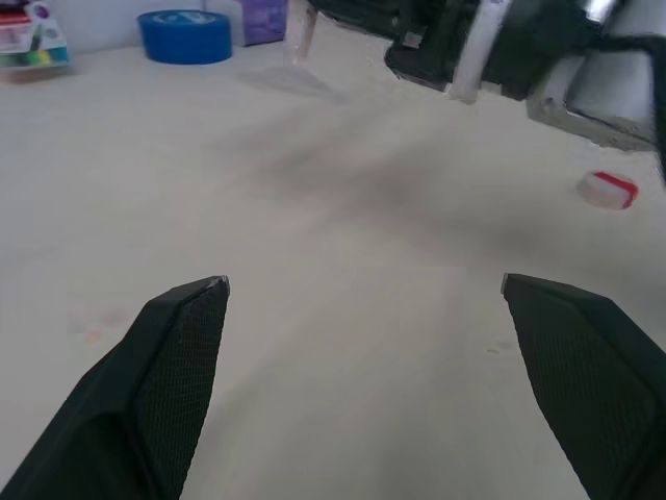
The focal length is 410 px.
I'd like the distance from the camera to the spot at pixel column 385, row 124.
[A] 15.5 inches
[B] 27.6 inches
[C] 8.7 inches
[A]
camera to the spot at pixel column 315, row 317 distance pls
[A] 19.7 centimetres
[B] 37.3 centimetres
[A]
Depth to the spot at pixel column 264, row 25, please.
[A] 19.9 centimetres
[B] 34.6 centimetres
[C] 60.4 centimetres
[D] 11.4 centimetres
[C]
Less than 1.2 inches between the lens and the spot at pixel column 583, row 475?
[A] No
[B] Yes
[A]
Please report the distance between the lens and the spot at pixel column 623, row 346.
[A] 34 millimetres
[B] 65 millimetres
[B]
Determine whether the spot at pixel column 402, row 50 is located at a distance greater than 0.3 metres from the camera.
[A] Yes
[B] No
[B]
